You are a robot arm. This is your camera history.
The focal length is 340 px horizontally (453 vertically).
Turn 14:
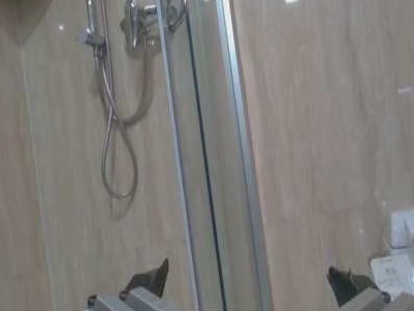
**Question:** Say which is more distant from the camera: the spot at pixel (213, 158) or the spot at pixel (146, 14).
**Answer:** the spot at pixel (146, 14)

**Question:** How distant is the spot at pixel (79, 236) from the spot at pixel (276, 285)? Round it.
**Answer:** 74 cm

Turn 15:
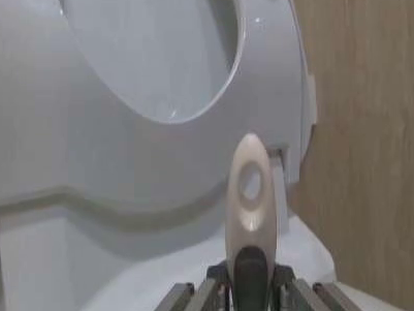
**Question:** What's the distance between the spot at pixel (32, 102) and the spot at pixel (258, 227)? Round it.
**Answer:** 20 cm

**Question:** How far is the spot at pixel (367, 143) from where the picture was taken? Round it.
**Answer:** 67 cm

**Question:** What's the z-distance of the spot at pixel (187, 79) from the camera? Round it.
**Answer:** 42 cm

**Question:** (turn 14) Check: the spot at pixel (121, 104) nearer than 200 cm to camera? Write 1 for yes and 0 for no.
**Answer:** 1

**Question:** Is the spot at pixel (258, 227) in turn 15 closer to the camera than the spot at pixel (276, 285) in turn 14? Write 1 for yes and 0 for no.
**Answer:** 1

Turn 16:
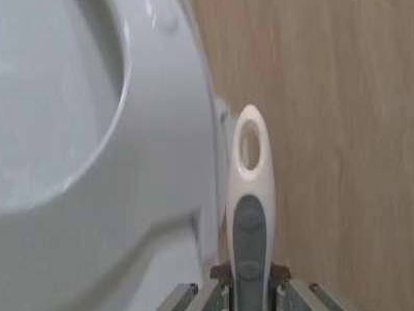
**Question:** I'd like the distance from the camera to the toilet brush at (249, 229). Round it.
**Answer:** 15 cm

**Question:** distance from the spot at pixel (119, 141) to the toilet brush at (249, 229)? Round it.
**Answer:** 16 cm

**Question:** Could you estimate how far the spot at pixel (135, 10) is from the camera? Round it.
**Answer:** 33 cm

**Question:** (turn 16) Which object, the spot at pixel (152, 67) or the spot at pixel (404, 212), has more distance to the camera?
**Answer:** the spot at pixel (404, 212)

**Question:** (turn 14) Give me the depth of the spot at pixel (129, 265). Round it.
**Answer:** 123 cm

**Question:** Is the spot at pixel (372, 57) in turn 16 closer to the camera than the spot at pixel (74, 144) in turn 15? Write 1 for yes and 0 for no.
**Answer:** 0

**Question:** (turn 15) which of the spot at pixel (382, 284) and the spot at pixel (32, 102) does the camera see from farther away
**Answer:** the spot at pixel (382, 284)

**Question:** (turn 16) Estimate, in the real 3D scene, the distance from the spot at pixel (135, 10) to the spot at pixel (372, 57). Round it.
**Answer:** 37 cm

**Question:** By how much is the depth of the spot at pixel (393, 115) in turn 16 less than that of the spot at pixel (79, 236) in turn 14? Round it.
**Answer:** 82 cm

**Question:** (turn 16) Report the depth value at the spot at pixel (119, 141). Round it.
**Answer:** 28 cm

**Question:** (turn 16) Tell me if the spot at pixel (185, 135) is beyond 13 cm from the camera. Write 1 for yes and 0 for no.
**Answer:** 1

